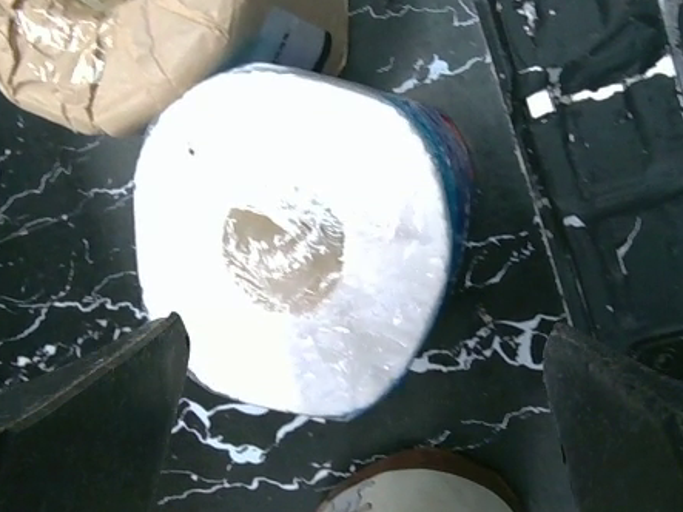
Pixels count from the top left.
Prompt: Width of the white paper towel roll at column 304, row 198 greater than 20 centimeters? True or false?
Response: false

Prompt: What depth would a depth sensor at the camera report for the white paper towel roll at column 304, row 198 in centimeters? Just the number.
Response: 17.4

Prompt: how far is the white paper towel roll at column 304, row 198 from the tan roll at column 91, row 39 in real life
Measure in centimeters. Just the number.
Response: 8.1

